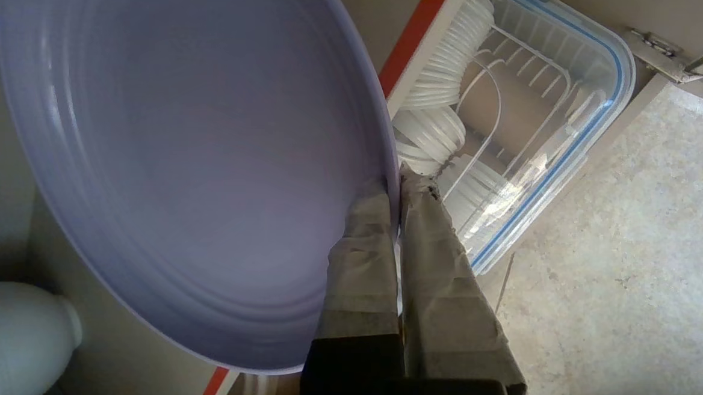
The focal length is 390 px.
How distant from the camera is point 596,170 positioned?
0.564 metres

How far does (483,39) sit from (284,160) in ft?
0.984

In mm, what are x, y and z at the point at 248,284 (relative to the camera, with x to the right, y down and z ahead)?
(-54, 46, 206)

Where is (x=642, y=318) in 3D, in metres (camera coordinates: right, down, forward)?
(0.433, 0.180, 0.552)

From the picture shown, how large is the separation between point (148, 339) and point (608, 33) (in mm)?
428

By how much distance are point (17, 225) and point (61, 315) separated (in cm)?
10.1

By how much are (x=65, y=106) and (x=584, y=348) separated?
719 mm

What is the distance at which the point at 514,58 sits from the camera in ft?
1.171

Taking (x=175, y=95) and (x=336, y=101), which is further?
(x=175, y=95)

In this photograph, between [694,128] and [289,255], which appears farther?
[694,128]

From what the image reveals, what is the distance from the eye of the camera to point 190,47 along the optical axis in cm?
18.4

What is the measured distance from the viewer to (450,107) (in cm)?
39.4

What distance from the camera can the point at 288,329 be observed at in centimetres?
18.3

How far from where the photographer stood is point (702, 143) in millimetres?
492

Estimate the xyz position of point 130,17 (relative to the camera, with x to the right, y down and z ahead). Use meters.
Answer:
(-0.104, -0.084, 0.185)

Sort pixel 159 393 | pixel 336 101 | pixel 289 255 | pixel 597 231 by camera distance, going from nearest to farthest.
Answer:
pixel 336 101 → pixel 289 255 → pixel 159 393 → pixel 597 231

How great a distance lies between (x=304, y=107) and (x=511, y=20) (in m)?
0.267

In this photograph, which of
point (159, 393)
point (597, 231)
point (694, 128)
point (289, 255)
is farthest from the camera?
point (597, 231)

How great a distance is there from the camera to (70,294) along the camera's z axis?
0.371m

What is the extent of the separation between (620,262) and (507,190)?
1.171 ft

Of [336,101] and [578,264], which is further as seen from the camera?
[578,264]

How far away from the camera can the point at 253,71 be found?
173 mm

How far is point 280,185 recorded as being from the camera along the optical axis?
19.2cm
